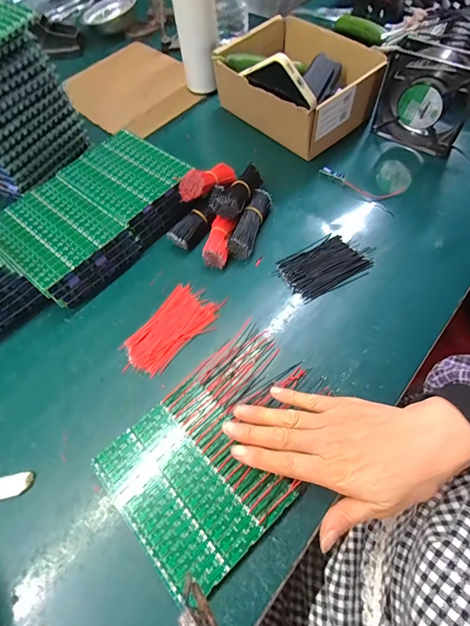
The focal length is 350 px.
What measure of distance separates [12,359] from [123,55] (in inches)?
26.88

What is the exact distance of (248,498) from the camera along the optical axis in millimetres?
308

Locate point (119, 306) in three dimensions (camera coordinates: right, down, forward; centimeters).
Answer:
(-14.2, -0.7, 43.4)

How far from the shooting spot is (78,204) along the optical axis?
0.45 meters

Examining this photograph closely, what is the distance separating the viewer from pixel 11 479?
1.091 feet

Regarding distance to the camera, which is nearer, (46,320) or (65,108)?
(46,320)

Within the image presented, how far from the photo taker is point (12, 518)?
31.9cm

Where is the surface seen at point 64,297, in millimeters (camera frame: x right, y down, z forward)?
(-202, -18, 419)

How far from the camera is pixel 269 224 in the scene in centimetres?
48.7

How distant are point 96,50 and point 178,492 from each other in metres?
0.86

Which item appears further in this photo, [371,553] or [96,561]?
[371,553]

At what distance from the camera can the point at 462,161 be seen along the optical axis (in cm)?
51.2

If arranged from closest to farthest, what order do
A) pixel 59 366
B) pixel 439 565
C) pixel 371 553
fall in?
pixel 439 565
pixel 371 553
pixel 59 366

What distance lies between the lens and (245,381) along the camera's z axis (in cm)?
37.2

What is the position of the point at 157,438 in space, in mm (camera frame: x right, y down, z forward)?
(-75, 121, 339)

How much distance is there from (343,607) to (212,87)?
0.74m

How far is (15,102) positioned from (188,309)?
0.35 m

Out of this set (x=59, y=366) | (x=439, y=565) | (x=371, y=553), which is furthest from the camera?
(x=59, y=366)

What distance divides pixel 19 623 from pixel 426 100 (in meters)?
0.72

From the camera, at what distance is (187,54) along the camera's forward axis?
1.939 ft

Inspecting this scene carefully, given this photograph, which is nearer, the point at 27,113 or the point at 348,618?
the point at 348,618

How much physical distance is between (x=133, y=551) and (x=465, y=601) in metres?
0.25

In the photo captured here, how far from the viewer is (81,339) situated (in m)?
0.41
